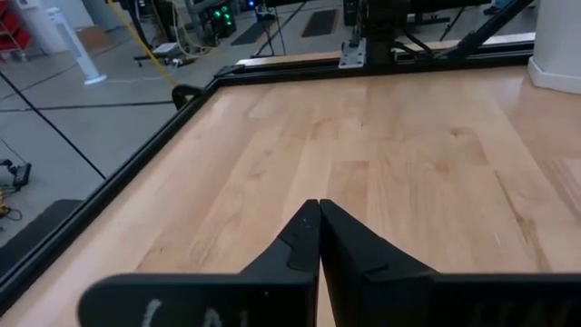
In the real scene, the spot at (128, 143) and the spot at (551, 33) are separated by 2.62 m, point to point.
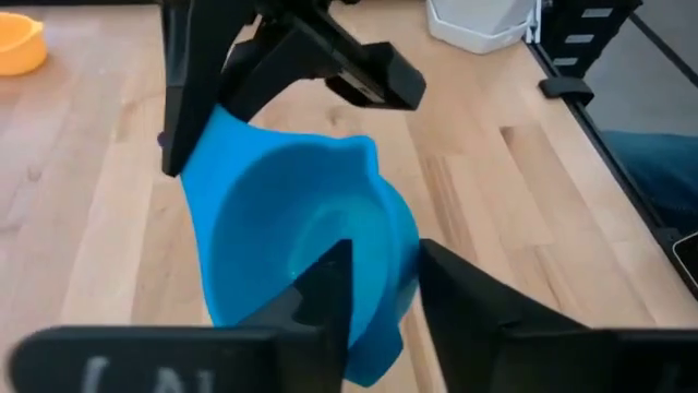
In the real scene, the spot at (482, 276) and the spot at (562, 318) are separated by 0.02 m, point to point.
